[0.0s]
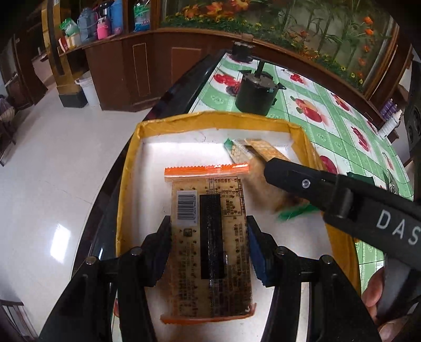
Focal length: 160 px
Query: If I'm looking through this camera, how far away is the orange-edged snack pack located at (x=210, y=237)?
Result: I'd say 10.6 cm.
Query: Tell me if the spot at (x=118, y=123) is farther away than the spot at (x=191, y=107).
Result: yes
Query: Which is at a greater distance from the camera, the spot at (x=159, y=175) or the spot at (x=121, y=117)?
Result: It's the spot at (x=121, y=117).
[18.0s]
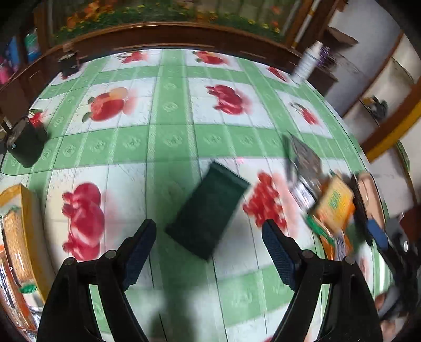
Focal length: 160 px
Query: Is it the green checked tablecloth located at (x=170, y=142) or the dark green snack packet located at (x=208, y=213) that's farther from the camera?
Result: The green checked tablecloth lies farther out.
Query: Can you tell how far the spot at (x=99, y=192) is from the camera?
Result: Roughly 15.0 cm.
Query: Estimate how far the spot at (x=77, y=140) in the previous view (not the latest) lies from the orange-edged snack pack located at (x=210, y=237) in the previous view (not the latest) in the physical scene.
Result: Somewhere around 157.3 cm.
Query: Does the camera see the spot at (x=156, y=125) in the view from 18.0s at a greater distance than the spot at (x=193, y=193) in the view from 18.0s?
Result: yes
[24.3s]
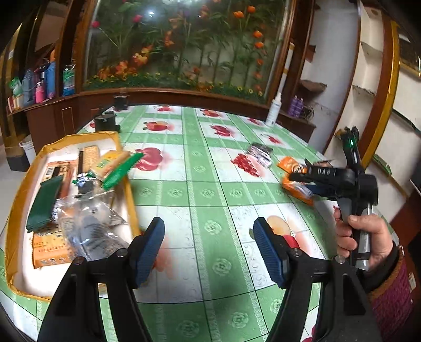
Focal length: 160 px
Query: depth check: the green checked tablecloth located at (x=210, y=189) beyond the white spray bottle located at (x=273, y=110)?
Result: no
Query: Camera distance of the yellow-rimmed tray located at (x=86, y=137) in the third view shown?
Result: I'd say 25.9 cm.
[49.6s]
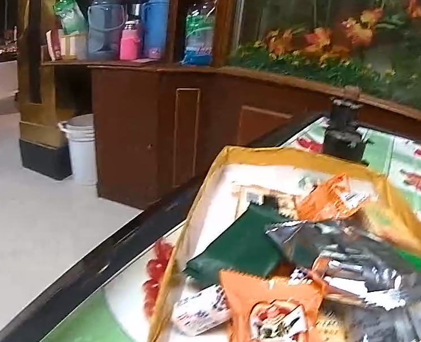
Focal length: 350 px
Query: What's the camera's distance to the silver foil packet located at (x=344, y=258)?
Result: About 18.2 cm.
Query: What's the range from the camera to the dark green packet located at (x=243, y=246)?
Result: I'd say 23.3 cm.
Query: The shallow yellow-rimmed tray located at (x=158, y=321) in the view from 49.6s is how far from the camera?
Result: That's 16.5 cm.
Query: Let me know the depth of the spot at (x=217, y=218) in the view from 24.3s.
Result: It's roughly 23.1 cm from the lens.
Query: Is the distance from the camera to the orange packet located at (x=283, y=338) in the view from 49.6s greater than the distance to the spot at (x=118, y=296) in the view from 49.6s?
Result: no
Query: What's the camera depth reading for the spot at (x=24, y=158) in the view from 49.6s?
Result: 223.9 cm or so.
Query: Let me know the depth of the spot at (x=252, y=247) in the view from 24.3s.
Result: 19.9 cm, roughly.
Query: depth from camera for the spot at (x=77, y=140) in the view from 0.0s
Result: I'd estimate 107.5 cm.
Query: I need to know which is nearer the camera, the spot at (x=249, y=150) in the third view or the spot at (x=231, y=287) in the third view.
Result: The spot at (x=231, y=287) in the third view is in front.
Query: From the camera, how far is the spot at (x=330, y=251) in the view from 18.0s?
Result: Estimated at 16.1 cm.
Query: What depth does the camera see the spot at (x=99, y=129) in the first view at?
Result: It's about 115.7 cm away.
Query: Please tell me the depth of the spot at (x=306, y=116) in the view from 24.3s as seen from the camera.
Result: 149.4 cm from the camera.
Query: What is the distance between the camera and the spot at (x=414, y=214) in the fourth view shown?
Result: I'd estimate 28.4 cm.
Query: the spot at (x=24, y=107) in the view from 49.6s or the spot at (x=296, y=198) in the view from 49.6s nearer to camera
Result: The spot at (x=296, y=198) in the view from 49.6s.
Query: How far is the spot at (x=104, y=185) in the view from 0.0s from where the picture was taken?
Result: 15.2 cm or so.
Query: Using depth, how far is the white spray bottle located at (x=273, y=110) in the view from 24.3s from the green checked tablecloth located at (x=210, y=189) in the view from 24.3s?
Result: Somewhere around 60.1 cm.
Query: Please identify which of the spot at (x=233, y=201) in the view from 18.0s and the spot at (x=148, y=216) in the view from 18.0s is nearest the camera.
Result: The spot at (x=148, y=216) in the view from 18.0s is closer to the camera.
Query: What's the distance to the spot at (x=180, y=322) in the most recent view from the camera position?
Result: It's about 18.8 cm away.
